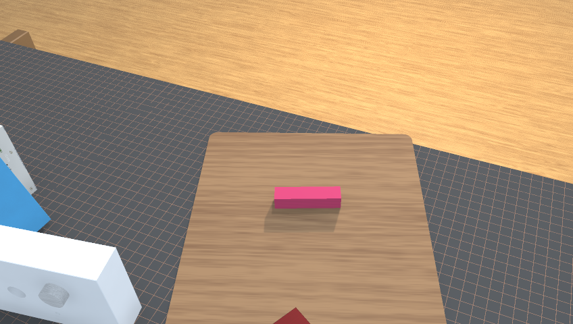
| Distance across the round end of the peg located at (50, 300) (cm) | 2.4 cm |
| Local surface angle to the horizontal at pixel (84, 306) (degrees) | 90 deg |
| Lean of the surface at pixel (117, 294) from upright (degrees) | 0 deg |
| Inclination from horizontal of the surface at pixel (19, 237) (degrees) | 0 deg |
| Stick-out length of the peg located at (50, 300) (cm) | 1.0 cm |
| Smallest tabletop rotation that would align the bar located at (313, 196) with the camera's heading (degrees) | 88 deg |
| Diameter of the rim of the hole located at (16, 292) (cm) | 1.9 cm |
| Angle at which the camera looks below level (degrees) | 44 deg |
